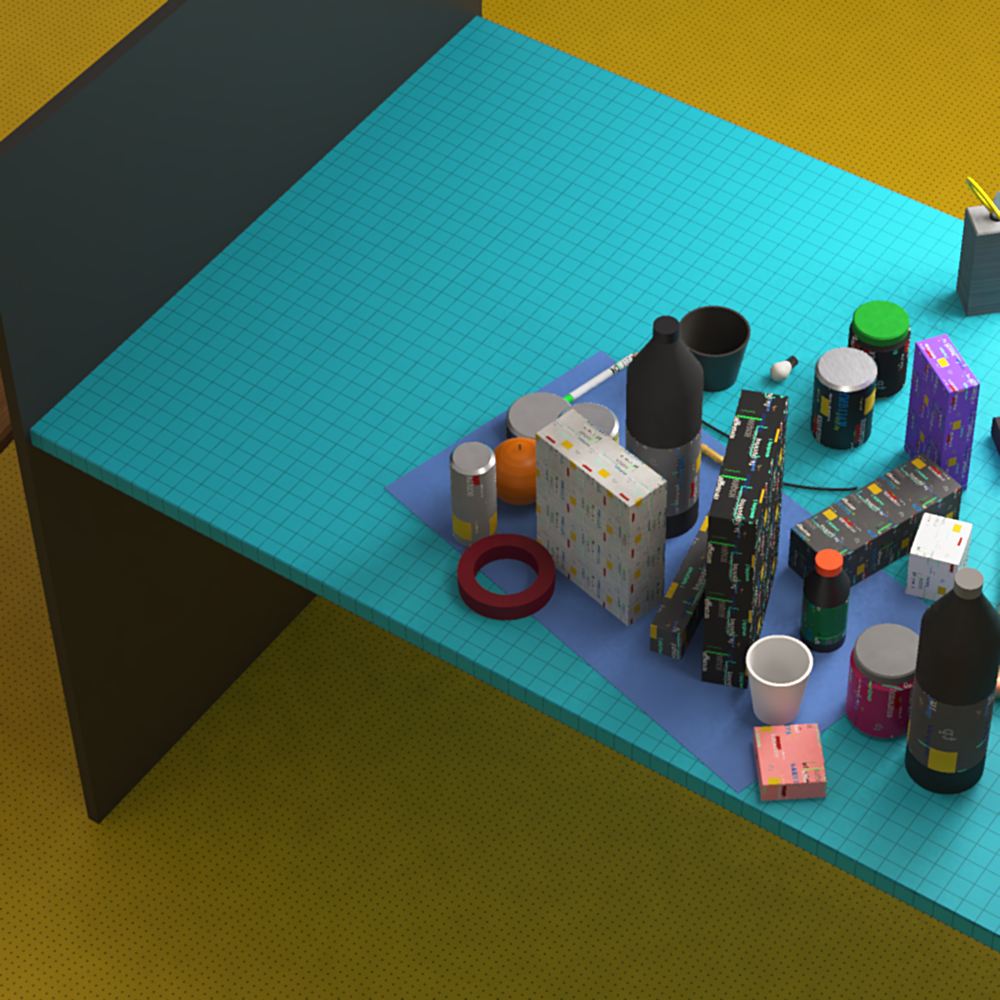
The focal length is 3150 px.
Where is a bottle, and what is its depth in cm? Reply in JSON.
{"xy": [825, 604], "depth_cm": 353.4}
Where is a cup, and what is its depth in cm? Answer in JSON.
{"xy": [778, 678], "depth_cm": 354.5}
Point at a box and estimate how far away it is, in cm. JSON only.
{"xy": [876, 520], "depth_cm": 364.4}
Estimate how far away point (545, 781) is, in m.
4.482
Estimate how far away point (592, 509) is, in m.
3.547
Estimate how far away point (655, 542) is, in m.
3.564
